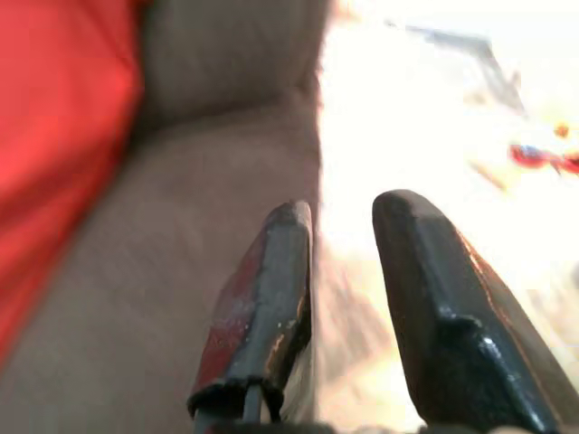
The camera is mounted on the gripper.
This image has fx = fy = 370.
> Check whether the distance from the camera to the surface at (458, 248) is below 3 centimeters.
no
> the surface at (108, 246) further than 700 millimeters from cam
no
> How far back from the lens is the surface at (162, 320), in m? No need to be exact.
0.25 meters from the camera.
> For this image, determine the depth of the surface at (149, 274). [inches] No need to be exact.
Its depth is about 11 inches.
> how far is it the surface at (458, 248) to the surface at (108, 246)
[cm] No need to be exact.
It's about 30 centimeters.
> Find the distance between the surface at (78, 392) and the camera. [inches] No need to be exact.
Its depth is about 9 inches.
